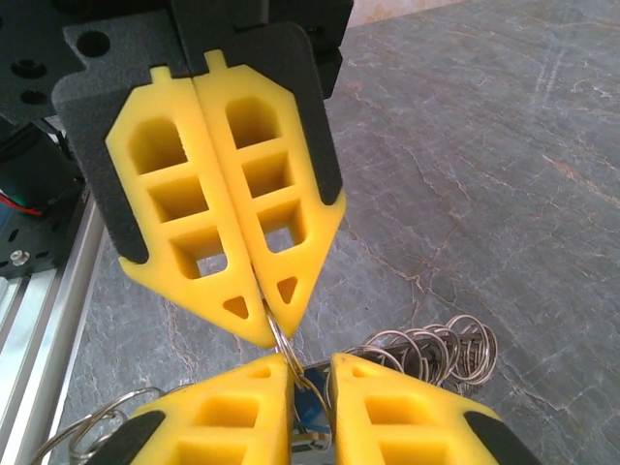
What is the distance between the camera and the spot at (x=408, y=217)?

Approximately 297 millimeters.

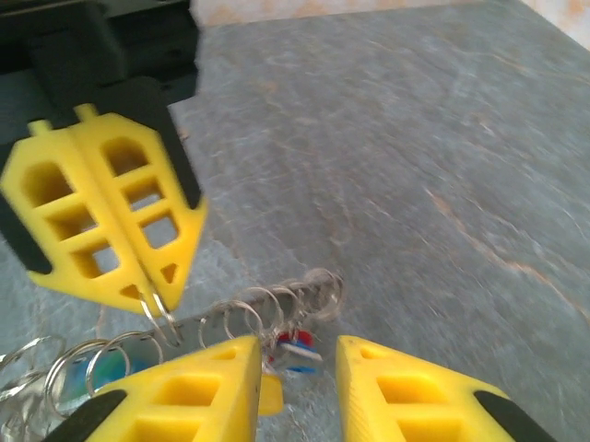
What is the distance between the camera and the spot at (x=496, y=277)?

Approximately 273 millimeters.

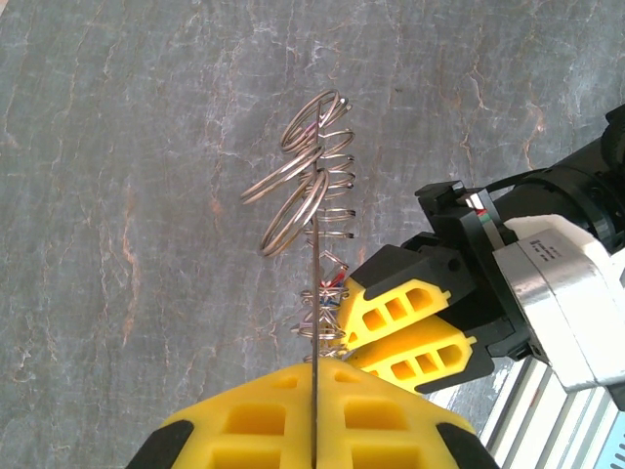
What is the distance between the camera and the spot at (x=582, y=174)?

Approximately 194 millimeters.

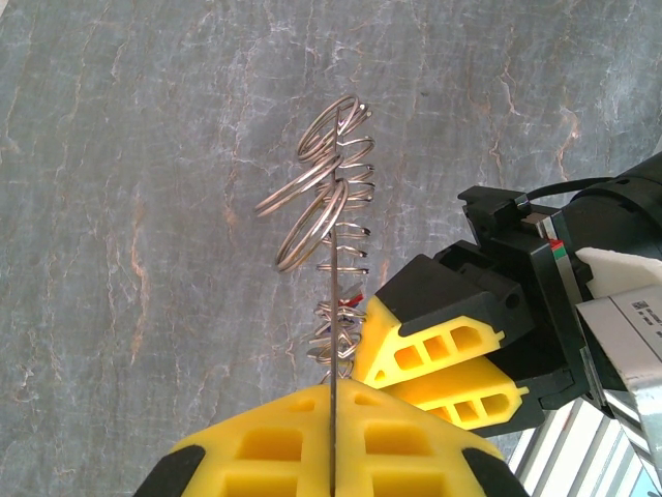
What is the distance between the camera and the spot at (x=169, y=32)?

Approximately 444 millimeters.

